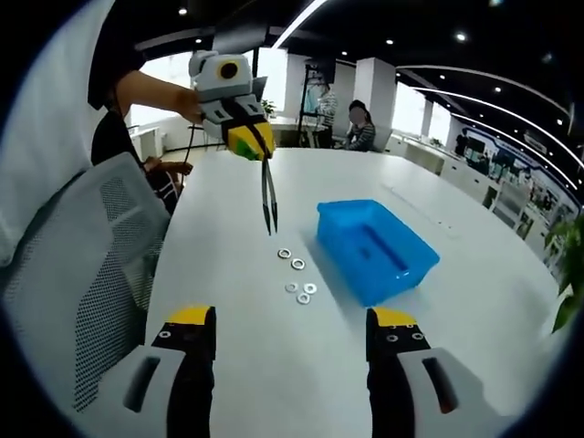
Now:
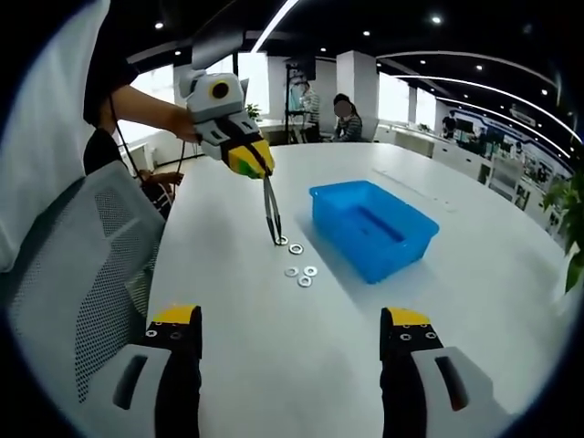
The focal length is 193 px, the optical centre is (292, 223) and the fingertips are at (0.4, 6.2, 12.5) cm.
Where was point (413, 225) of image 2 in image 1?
[415, 253]
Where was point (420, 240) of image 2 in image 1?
[419, 269]
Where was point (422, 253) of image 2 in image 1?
[419, 280]
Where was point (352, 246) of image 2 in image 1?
[353, 269]
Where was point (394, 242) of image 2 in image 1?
[394, 267]
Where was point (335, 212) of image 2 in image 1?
[340, 230]
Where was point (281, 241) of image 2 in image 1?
[284, 254]
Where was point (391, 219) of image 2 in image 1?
[393, 241]
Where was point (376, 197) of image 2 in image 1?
[381, 217]
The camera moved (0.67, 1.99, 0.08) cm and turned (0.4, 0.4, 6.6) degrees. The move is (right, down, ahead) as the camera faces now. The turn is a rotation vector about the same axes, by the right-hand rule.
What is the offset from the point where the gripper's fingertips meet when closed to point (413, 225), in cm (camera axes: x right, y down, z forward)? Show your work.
Same point in image 1: (415, 253)
Lens distortion: too large to triangulate
Depth by eye ≈ 23.9 cm
Right of the camera ≈ 17.4 cm
Down from the camera ≈ 0.4 cm
Offset = (right, down, depth) - fingertips = (17.4, 0.4, 23.9) - (0.4, 6.2, 12.5) = (17.0, -5.8, 11.4) cm
If I closed now, would that point be between the fingertips? no
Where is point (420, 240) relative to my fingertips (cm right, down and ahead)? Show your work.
Same point in image 1: (419, 269)
Lens distortion: too large to triangulate
Depth by eye ≈ 18.1 cm
Right of the camera ≈ 14.2 cm
Down from the camera ≈ 1.9 cm
Offset = (right, down, depth) - fingertips = (14.2, 1.9, 18.1) - (0.4, 6.2, 12.5) = (13.8, -4.3, 5.6) cm
If I closed now, would that point be between the fingertips? no
